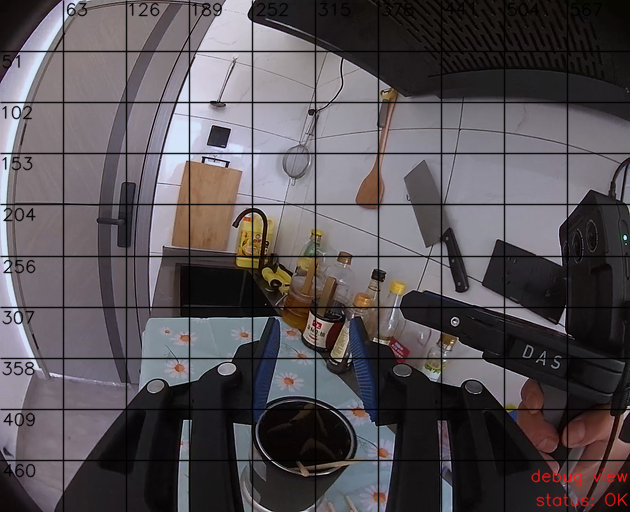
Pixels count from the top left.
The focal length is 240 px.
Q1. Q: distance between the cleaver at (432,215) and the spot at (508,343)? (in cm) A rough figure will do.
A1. It's about 44 centimetres.

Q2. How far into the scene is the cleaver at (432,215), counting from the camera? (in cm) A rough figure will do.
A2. Roughly 46 centimetres from the viewpoint.

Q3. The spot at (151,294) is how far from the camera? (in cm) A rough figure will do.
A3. 94 centimetres.

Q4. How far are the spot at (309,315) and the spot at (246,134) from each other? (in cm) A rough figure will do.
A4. 80 centimetres or so.

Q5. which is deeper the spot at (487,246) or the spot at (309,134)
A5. The spot at (309,134) lies farther out.

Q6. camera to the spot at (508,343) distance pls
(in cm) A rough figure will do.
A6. Depth: 8 centimetres.

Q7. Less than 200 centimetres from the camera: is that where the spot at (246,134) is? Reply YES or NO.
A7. YES

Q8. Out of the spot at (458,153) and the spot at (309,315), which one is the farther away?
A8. The spot at (309,315), by depth.

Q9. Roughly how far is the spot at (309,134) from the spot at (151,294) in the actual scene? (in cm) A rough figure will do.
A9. About 102 centimetres apart.

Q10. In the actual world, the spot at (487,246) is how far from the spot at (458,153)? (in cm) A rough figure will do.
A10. ~21 centimetres

